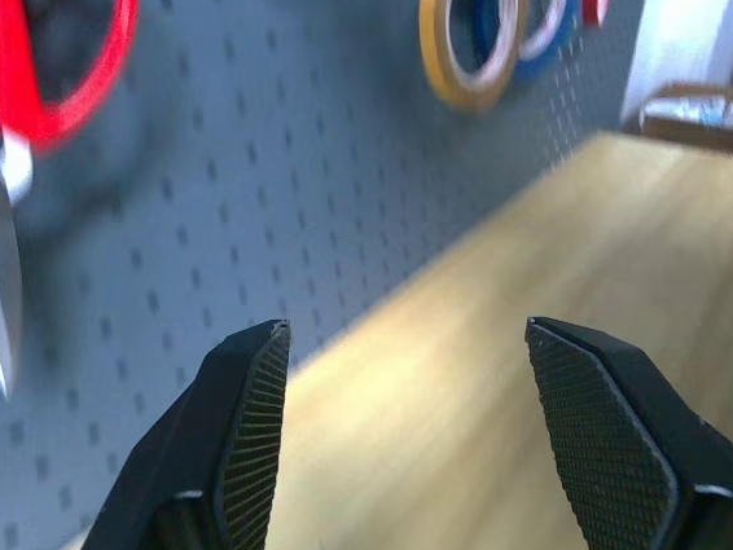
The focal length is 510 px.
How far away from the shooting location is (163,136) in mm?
206

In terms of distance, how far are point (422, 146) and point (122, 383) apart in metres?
0.229

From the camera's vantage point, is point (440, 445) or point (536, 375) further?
point (440, 445)

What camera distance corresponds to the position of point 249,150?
240 millimetres

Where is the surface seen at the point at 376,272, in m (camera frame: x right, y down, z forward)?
(0.007, -0.001, 0.351)

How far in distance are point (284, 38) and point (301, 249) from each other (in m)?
0.109

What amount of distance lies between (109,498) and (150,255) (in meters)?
0.178

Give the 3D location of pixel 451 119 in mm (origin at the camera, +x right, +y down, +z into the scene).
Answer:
(59, -107, 354)

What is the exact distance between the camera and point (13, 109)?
0.465ft

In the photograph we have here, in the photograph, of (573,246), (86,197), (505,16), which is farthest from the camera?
(573,246)

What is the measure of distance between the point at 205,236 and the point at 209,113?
5.6 cm

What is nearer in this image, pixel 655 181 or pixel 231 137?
pixel 231 137

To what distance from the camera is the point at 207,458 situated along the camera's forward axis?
2.41 inches

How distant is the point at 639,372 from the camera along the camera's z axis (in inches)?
2.89

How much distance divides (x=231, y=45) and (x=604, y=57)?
45.2 cm

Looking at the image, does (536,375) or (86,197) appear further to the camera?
(86,197)

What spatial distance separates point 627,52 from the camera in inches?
22.50

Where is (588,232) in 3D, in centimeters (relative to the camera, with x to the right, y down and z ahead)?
(19.5, -3.7, 44.6)

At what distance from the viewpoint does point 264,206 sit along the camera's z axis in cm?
25.9

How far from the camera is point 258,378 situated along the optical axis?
77 mm

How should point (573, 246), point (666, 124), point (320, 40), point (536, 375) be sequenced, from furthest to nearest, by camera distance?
point (666, 124) > point (573, 246) > point (320, 40) > point (536, 375)

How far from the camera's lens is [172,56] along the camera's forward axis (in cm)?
19.8

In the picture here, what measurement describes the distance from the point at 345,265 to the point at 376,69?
117 millimetres
